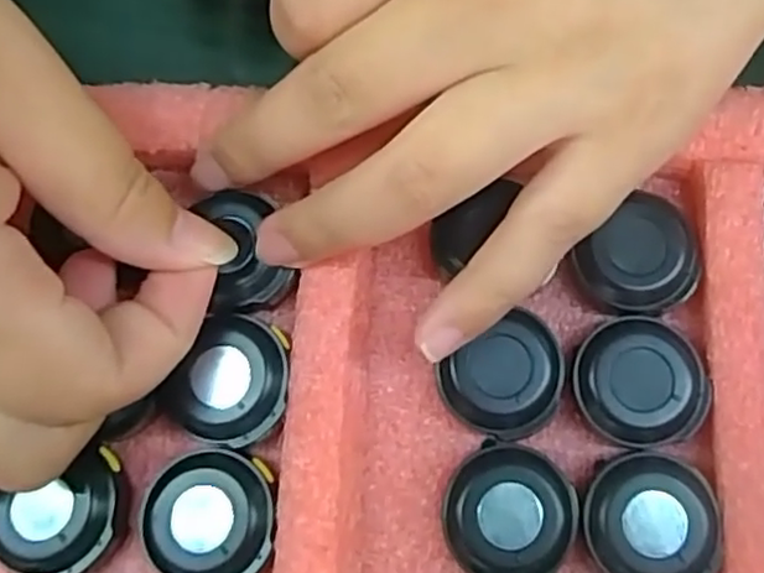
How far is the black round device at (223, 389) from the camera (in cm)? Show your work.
Edge pixels: (230, 314), (230, 447)
Actual size ≈ 3.1 cm
Apparent size = 447 − 314 = 133 px
Focal length ≈ 780 px
Distance = focal length × actual size ÷ apparent size = 780 × 3.1 ÷ 133 = 18.2 cm
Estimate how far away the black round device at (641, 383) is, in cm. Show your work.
Edge pixels: (571, 384), (709, 384)
Actual size ≈ 3.2 cm
Apparent size = 709 − 571 = 138 px
Distance = focal length × actual size ÷ apparent size = 780 × 3.2 ÷ 138 = 18.1 cm
